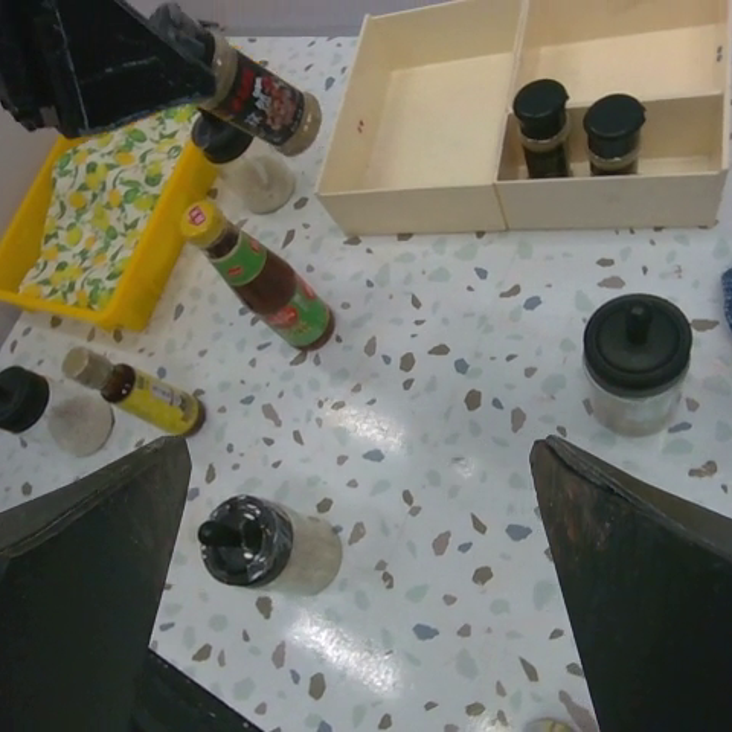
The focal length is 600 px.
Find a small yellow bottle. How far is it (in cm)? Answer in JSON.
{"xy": [142, 395], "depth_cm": 52.5}
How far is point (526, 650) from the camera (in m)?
0.42
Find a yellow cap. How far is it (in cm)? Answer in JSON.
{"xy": [203, 221], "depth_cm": 42.6}
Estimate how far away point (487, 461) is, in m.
0.48
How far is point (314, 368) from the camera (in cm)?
57.5
